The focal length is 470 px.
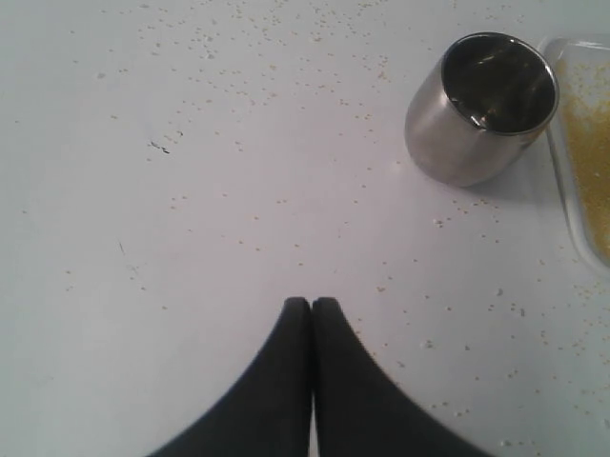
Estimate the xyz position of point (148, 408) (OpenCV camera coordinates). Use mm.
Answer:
(-80, 104, 244)

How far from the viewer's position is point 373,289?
279 mm

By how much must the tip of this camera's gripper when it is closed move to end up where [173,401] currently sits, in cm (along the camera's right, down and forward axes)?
(-6.9, 6.9, 12.7)

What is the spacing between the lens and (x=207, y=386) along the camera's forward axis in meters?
0.250

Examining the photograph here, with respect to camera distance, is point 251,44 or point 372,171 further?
point 251,44

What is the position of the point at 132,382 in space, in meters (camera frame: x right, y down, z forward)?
(-0.089, 0.092, 0.248)

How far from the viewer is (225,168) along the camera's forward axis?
300mm

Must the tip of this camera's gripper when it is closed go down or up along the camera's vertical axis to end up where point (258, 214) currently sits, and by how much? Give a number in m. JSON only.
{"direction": "up", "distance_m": 0.027}

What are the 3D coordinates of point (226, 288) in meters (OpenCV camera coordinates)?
(-0.045, 0.047, 0.271)

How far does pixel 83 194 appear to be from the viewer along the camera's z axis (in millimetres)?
284

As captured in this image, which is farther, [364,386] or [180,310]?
[180,310]

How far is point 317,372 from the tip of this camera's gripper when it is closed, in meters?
0.032

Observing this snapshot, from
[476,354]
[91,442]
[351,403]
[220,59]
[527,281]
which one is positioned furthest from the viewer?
[220,59]

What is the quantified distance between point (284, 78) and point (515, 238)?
187 mm

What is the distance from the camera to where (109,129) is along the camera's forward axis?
30.2 cm

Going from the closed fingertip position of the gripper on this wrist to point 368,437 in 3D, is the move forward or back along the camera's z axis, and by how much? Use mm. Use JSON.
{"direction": "back", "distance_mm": 57}

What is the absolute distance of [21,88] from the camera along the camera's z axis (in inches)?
12.10

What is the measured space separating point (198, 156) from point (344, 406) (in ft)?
0.818

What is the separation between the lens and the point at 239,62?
0.332m

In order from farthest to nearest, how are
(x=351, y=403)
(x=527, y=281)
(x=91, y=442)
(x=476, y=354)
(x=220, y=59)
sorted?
(x=220, y=59)
(x=527, y=281)
(x=476, y=354)
(x=91, y=442)
(x=351, y=403)

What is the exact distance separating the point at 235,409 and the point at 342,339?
0.029m

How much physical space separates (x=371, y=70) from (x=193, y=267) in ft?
0.614

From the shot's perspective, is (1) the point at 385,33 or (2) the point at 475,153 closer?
(2) the point at 475,153

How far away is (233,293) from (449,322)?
0.418ft

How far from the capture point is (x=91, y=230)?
276 millimetres

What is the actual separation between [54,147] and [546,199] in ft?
1.043

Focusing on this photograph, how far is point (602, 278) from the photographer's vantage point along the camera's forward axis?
29.6cm
